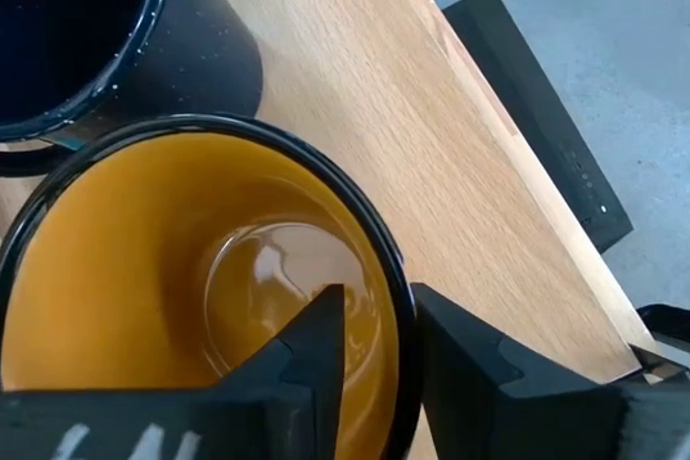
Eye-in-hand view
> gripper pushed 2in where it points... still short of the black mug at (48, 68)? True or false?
true
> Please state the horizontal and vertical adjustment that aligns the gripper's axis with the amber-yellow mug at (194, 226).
left by 2.3in; up by 0.4in
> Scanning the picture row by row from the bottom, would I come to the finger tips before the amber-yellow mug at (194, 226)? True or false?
true
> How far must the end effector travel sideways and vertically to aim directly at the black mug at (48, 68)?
left by 4.9in; up by 2.3in
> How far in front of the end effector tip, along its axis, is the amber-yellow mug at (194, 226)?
1.3in
